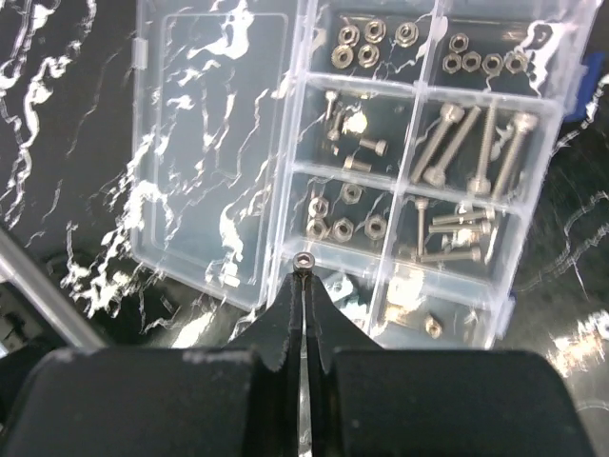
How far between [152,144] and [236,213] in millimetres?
90

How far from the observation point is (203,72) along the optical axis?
0.874ft

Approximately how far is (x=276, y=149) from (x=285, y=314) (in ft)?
0.58

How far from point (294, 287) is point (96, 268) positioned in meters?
0.29

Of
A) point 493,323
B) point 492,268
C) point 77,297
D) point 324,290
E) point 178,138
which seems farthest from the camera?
point 77,297

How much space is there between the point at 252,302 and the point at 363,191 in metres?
0.12

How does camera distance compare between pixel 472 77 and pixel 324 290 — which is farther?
pixel 472 77

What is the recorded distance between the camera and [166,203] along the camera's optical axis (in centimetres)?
30.0

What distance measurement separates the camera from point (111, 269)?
33.6 cm

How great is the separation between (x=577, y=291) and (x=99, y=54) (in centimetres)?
37.7

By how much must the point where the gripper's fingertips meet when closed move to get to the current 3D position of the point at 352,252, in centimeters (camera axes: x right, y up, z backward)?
(3.1, 0.6, -9.9)

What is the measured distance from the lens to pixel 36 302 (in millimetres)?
370

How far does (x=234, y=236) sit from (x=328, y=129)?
0.11 m

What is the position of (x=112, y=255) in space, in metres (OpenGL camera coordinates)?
(-0.175, -0.021, -0.332)

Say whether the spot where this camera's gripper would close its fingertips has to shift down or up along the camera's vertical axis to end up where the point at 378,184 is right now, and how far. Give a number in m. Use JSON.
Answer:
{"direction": "up", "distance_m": 0.050}

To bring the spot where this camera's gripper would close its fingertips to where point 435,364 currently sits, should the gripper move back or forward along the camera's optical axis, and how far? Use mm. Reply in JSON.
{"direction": "back", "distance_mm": 116}

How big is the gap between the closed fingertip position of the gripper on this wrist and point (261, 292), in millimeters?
142

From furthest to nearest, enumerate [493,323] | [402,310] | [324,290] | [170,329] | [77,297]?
1. [77,297]
2. [170,329]
3. [402,310]
4. [493,323]
5. [324,290]

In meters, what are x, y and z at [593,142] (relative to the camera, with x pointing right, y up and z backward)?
(0.152, 0.048, -0.197)

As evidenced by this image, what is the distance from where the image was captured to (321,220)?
9.95 inches

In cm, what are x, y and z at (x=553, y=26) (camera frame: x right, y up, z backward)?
(12.8, 10.8, -19.3)

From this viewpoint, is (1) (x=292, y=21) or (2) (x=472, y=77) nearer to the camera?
(2) (x=472, y=77)

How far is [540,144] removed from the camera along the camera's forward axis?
18.5 centimetres

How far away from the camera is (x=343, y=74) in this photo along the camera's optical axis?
233 mm

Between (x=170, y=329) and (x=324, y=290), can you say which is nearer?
(x=324, y=290)

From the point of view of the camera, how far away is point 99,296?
0.35 meters

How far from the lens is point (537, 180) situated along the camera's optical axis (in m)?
0.18
